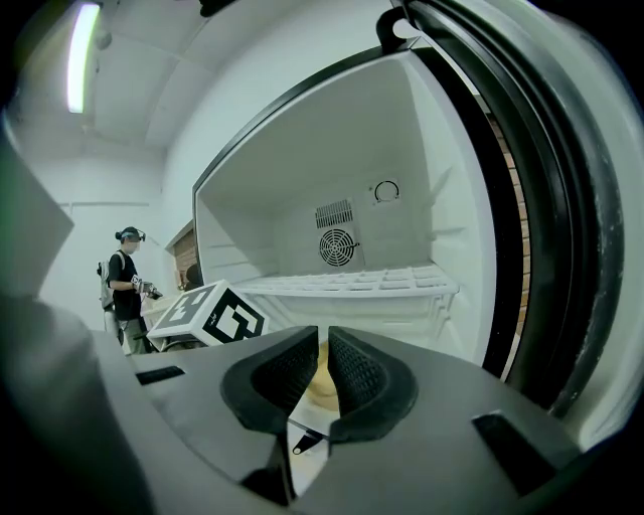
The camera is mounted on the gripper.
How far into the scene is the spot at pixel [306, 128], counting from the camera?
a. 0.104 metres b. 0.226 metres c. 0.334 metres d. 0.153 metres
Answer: d
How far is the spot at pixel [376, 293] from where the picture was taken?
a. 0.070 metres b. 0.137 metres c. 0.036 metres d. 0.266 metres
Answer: b
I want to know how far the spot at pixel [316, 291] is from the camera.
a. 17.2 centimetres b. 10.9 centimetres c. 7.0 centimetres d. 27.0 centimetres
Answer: a
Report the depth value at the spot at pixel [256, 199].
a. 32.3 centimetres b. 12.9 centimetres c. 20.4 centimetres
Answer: a
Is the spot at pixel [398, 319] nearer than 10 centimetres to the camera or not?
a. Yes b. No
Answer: b
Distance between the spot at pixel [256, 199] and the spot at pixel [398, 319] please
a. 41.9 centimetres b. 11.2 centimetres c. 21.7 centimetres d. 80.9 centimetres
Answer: a
